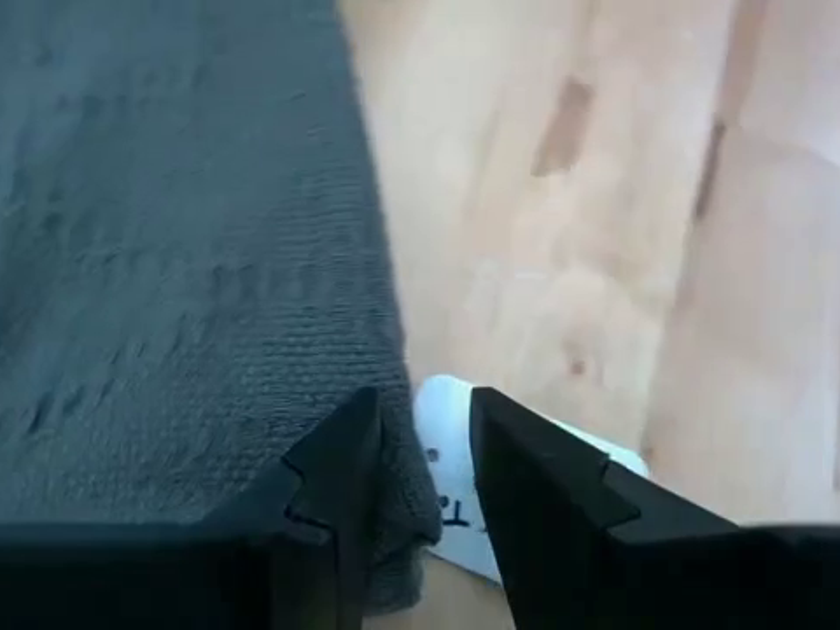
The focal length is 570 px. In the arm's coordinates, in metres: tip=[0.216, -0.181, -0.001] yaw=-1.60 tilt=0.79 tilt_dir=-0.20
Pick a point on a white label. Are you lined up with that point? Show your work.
White label: at (452, 420)
Spot straight below the gripper: (419, 431)
Gap right in the image: about 0.008 m
Gap up in the image: about 0.002 m
Image right, in the arm's axes = (cos(yaw), sin(yaw)) = (cos(-1.60), sin(-1.60)) = (-0.029, -1.000)
Image up, in the arm's axes = (-sin(yaw), cos(yaw)) = (1.000, -0.029)
Move = gap right * image right + gap up * image up = 0.008 * (-0.029, -1.000) + 0.002 * (1.000, -0.029) = (0.002, -0.008) m
Target = tip + move = (0.216, -0.181) + (0.002, -0.008) = (0.218, -0.189) m
Distance to move = sqrt(0.002^2 + (-0.008)^2) = 0.008 m
Lined up (within 0.02 m)? 0.008 < 0.02, so yes
